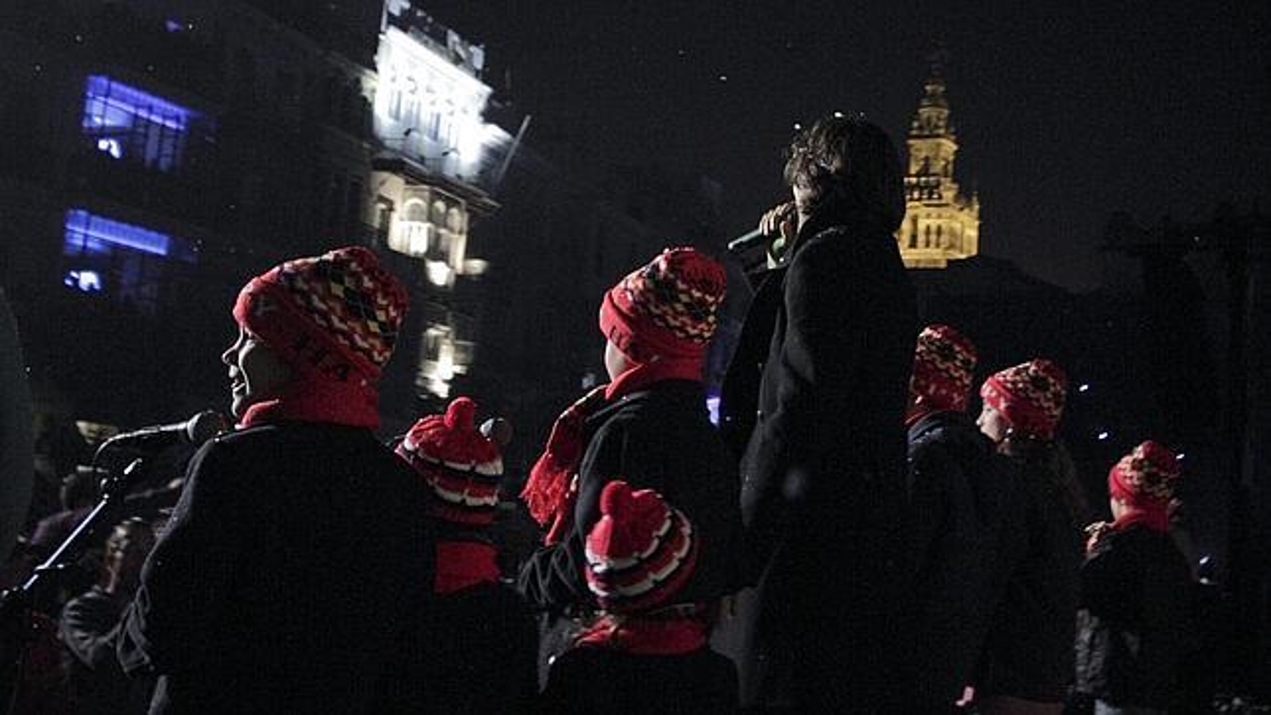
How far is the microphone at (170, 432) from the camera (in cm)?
393.7
